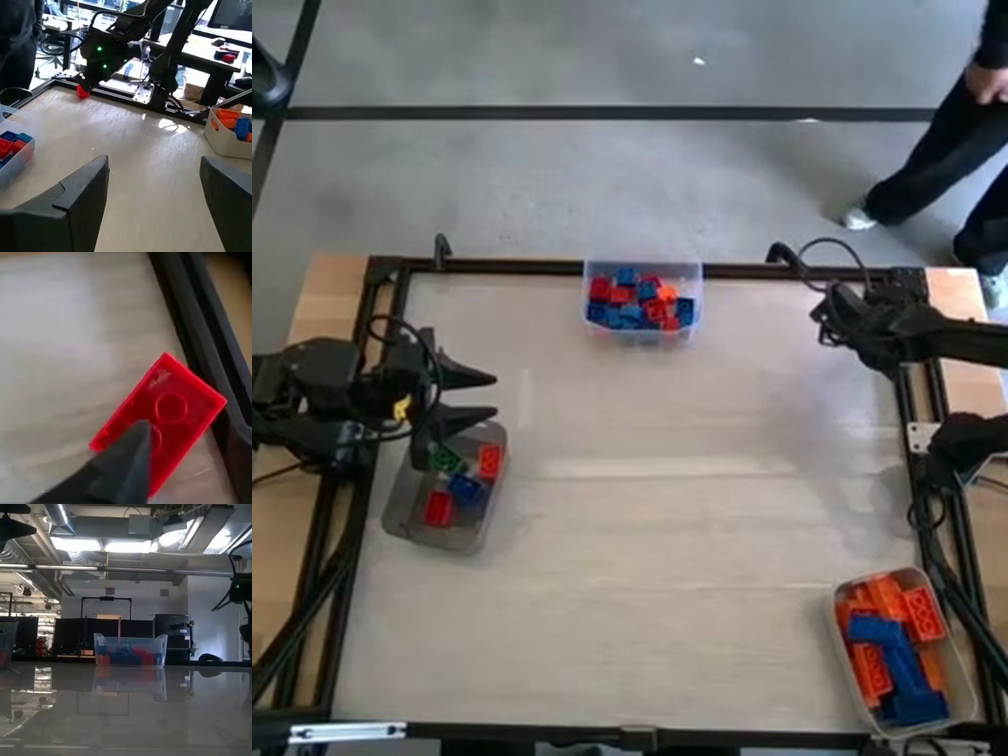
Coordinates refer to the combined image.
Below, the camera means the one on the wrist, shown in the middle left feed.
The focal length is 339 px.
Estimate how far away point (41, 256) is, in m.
0.179
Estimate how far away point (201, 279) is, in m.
0.178
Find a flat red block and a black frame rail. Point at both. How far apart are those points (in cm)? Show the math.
Flat red block: pixel (159, 418), depth ≈ 13.0 cm
Black frame rail: pixel (213, 328), depth ≈ 17.4 cm
Gap across the image ≈ 5.0 cm
Depth gap = 17.4 − 13.0 = 4.4 cm
Distance = √(gap across the image² + depth gap²) = √(5.0² + 4.4²) = 6.7 cm
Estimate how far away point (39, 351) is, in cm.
16.0
